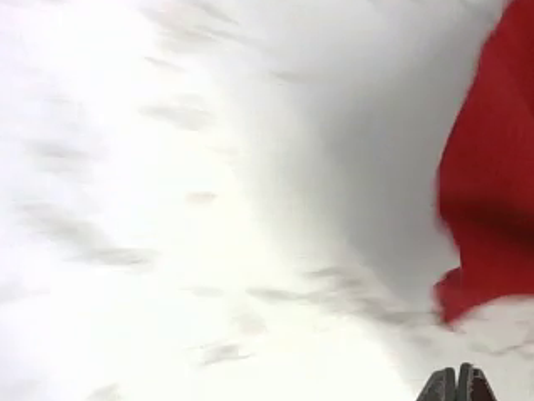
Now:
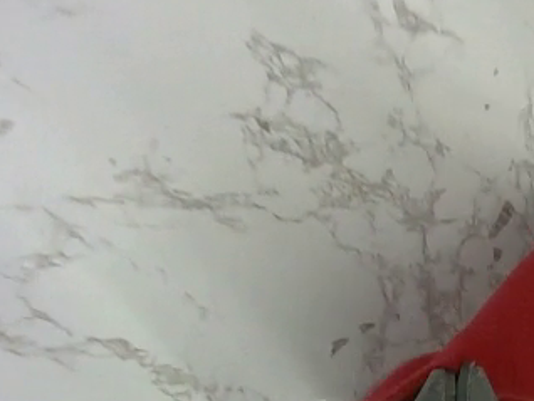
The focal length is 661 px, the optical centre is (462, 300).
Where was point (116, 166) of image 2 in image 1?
[311, 262]
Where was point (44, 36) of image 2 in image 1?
[255, 99]
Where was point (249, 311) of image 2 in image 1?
out of view
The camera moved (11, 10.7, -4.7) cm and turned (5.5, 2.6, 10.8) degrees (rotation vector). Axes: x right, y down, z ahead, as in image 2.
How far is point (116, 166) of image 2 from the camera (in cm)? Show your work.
Match in image 1: (311, 262)
Lens distortion: small
Without the rotation = (311, 262) rotated by (-5.5, -2.6, -10.8) degrees = (281, 357)
Shift in y = 357 - 166 = 191 px
Pixels from centre = 357 - 300 = 57 px
Depth = (focal length * move down - pixels from centre * move ahead) / shift = (661 * 10.7 - 57 * (-4.7)) / 191 = (7072.7 - (-267.9)) / 191 = 7340.6 / 191 = 38.4 cm
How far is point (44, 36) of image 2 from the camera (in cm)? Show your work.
Match in image 1: (255, 99)
Lens distortion: too large to triangulate
Depth: about 37.8 cm
